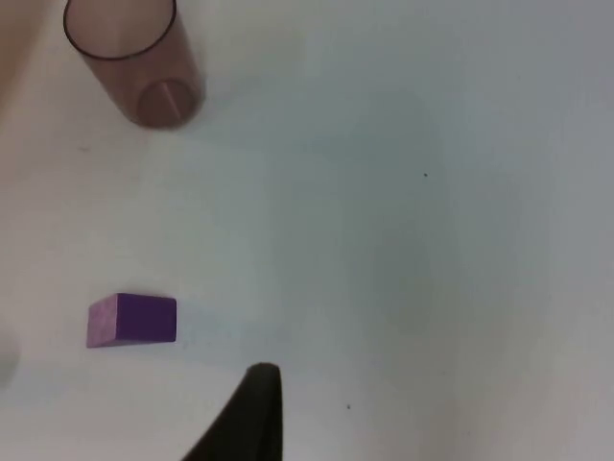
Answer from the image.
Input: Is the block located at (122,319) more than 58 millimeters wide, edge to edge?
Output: nope
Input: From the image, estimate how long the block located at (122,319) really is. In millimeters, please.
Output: 57
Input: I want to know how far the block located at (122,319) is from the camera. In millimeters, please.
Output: 366
